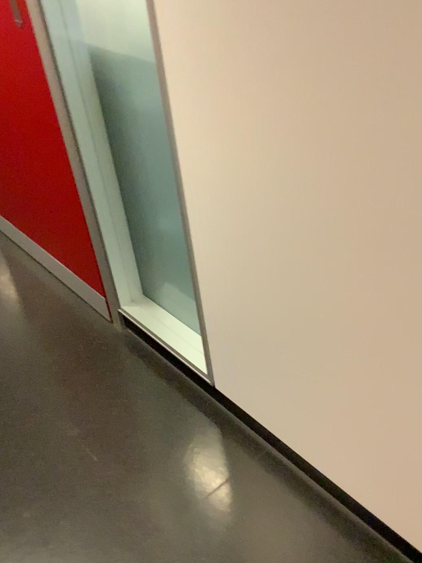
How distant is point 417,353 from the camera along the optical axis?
3.23 ft

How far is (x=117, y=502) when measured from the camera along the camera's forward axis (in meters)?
1.51

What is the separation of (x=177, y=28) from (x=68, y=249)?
1197mm

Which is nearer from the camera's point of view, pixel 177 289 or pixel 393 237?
pixel 393 237

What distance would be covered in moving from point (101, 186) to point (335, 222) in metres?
0.91

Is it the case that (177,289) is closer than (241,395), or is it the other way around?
(241,395)

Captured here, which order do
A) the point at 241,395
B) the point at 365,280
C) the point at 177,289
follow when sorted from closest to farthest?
1. the point at 365,280
2. the point at 241,395
3. the point at 177,289

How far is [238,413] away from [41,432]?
537 millimetres

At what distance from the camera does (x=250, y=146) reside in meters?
1.08

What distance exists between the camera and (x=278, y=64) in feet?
3.07

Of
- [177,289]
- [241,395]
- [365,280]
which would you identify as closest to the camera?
[365,280]

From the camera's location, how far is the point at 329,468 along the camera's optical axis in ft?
4.55

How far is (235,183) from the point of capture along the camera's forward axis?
115 cm

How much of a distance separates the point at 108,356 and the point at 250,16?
1.23 meters

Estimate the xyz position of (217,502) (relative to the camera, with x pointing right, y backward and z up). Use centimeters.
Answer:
(1, -148, -51)

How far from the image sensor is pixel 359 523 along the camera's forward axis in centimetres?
137

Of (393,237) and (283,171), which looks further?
(283,171)

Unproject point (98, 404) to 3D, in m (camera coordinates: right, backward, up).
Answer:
(-0.31, -1.78, -0.34)

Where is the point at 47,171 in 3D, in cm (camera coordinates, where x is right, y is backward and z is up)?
(-50, -193, 33)

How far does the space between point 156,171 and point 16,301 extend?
89 centimetres

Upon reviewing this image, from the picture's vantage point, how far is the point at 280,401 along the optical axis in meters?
1.42

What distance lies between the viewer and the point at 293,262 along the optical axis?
1.13 metres

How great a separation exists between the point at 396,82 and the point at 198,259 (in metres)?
0.72
